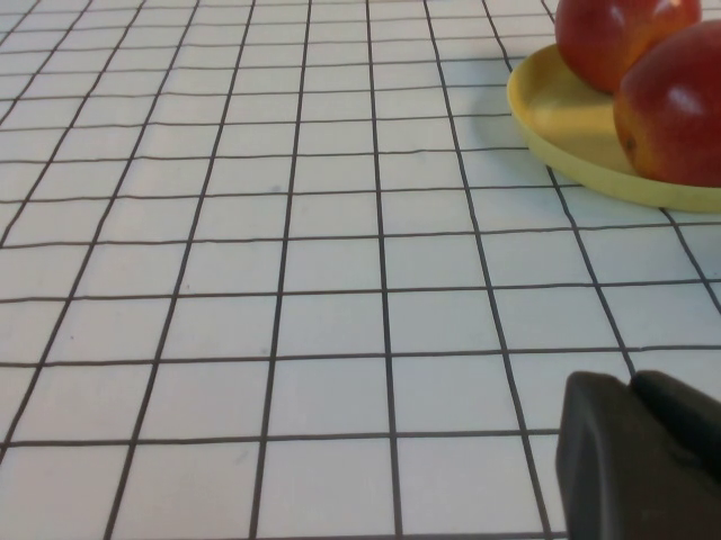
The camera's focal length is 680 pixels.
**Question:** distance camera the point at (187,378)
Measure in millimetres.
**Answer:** 284 millimetres.

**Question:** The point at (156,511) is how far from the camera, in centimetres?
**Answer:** 24.0 centimetres.

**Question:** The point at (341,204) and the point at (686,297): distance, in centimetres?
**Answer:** 17.6 centimetres.

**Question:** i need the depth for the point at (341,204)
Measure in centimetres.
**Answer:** 37.2 centimetres.

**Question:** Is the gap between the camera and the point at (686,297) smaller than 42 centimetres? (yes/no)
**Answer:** Yes.

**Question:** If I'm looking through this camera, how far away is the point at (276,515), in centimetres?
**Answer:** 23.6 centimetres.

